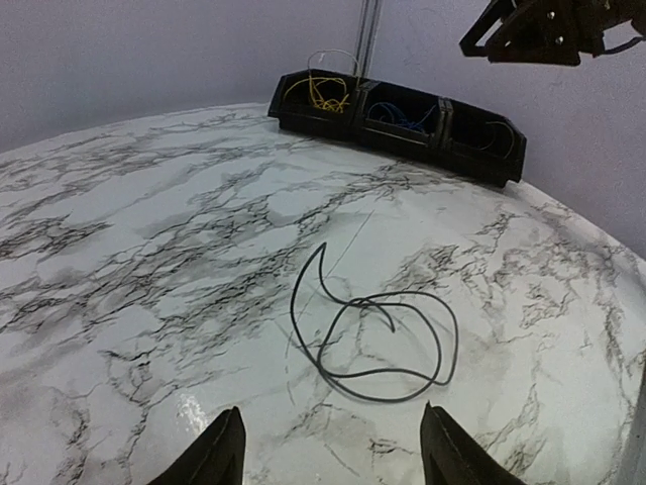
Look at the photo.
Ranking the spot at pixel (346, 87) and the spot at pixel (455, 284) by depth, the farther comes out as the spot at pixel (346, 87).
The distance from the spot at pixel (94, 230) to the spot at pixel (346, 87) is 47.3 cm.
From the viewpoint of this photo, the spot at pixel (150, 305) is 19.4 cm away.
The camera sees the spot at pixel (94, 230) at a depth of 24.1 cm.
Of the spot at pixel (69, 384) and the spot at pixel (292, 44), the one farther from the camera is the spot at pixel (292, 44).
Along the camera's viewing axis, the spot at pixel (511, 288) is 26.0 cm out.
